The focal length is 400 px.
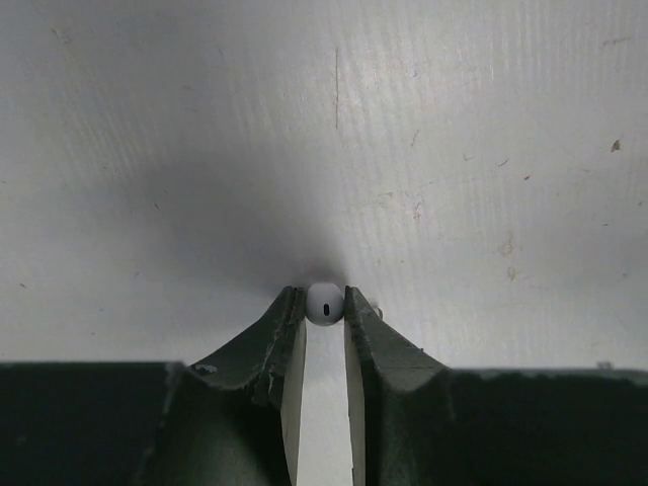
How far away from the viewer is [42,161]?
121 millimetres

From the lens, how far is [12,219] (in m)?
0.13

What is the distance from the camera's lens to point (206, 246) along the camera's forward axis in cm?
13.9

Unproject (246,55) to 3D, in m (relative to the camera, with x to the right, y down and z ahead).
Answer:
(-0.023, -0.057, 0.117)

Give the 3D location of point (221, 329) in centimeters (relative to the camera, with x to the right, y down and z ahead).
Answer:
(-4.0, 3.2, 15.3)

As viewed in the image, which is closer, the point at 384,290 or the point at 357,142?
the point at 357,142

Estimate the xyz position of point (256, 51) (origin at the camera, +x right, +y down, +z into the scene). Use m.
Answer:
(-0.020, -0.058, 0.117)

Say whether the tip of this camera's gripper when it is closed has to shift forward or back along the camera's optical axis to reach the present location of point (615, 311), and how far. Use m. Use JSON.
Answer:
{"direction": "forward", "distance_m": 0.029}

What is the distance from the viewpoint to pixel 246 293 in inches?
5.84

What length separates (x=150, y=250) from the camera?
5.38 inches

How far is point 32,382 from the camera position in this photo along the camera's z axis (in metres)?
0.03

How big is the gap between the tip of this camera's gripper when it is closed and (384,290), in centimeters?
2.4

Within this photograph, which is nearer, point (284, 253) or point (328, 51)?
point (328, 51)

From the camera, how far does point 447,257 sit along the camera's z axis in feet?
0.51

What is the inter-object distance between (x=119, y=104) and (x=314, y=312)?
0.09 metres

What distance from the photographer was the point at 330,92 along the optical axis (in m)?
0.12

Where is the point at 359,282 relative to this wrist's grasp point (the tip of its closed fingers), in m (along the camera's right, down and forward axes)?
(0.014, -0.004, 0.004)

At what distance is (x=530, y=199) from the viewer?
0.15 meters

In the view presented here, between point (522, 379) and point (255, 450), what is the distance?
0.04 m

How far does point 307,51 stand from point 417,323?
0.11 meters

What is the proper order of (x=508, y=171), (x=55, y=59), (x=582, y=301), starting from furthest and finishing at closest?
(x=582, y=301), (x=508, y=171), (x=55, y=59)

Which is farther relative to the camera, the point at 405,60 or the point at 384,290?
the point at 384,290

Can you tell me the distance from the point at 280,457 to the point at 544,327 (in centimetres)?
14.3

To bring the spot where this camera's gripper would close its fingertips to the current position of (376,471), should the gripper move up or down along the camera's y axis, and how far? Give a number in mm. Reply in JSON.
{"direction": "down", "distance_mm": 23}

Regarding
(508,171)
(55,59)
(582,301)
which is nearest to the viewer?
(55,59)

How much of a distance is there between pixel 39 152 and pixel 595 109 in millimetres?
185

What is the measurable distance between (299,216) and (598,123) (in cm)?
11.3
